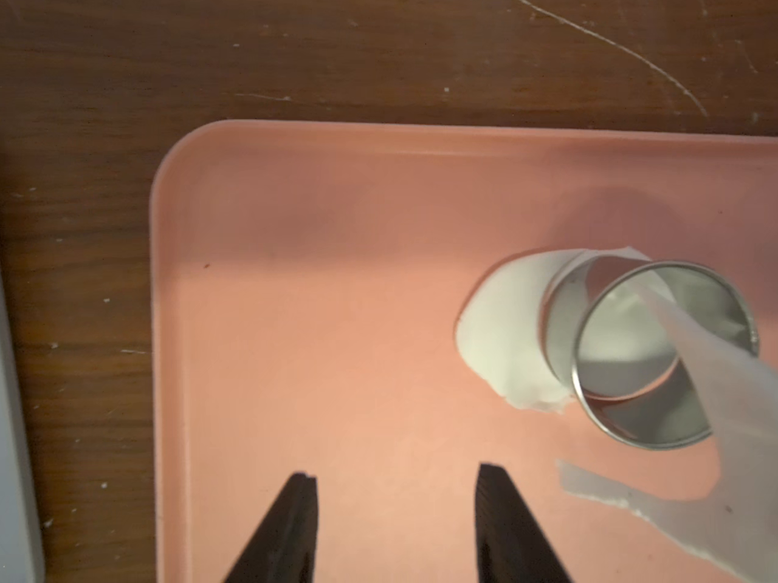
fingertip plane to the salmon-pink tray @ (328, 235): 10.6 cm
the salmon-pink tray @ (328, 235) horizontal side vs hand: left
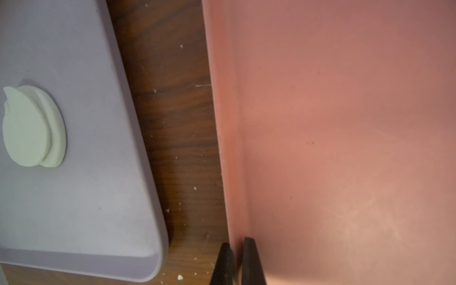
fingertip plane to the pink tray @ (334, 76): 1.3 cm
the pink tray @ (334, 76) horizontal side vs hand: right
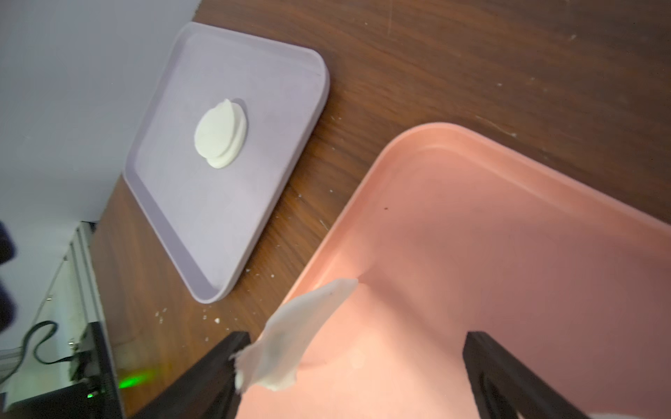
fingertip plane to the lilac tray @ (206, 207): 16.2 cm
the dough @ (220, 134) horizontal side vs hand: left
